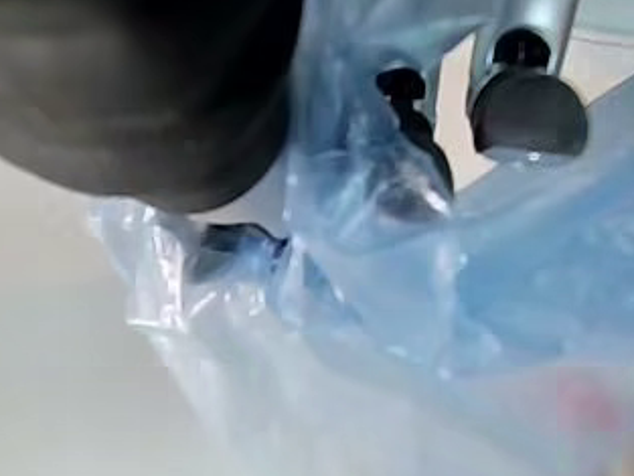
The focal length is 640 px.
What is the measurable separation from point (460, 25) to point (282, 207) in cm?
3.8

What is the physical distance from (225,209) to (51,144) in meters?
0.028

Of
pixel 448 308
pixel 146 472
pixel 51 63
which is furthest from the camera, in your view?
pixel 146 472

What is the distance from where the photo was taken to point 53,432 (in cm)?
146.9

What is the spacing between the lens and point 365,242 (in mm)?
94

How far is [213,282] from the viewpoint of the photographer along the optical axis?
9.3 cm

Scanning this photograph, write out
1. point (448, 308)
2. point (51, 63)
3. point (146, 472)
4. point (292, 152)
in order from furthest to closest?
point (146, 472), point (448, 308), point (292, 152), point (51, 63)

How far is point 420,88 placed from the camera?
9.9 cm

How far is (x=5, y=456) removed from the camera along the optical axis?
141.8cm

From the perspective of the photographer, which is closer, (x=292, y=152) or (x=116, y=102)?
(x=116, y=102)

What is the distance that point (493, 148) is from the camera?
4.02 inches

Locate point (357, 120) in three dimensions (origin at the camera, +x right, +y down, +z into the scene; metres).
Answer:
(0.006, -0.017, 0.093)

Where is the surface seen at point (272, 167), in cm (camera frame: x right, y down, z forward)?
(-0.6, -1.0, 8.6)

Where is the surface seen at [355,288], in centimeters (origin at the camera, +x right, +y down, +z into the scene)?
(0.6, 0.8, 9.6)

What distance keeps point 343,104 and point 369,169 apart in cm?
1.0

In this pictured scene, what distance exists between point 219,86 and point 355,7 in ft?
0.124

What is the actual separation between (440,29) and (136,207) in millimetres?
53

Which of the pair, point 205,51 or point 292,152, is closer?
point 205,51

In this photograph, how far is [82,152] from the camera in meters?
0.065

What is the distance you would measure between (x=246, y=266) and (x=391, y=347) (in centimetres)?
2.7

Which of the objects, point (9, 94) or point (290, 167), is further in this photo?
point (290, 167)

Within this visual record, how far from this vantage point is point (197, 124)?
0.065m

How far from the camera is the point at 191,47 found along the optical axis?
2.20 inches
